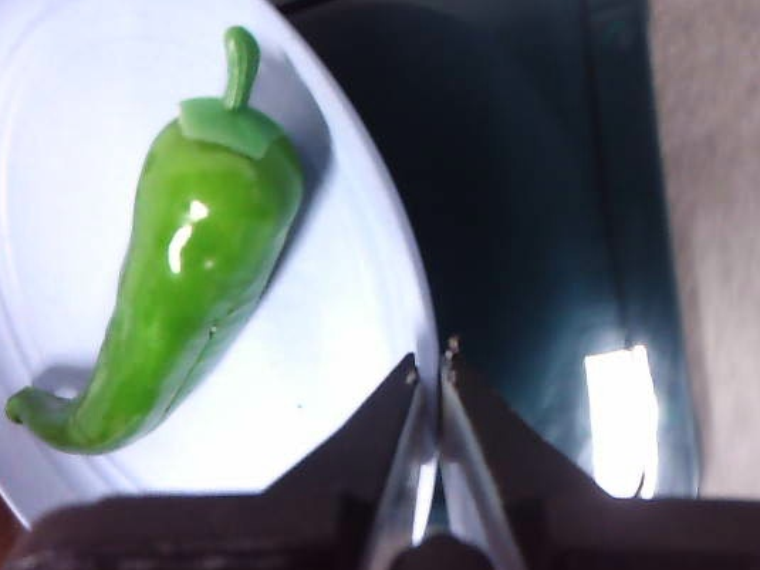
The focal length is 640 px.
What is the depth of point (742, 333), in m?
0.15
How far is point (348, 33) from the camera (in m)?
0.18
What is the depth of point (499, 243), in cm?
17.1
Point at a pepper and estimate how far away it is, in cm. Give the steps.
Pixel: (195, 277)
Endpoints: (132, 228), (259, 300)
Span in pixels = sqrt((259 - 132)^2 + (300 - 228)^2) = 146 px
True span: about 3.4 cm
Depth = focal length * true span / span in pixels = 640 * 3.4 / 146 = 14.9 cm
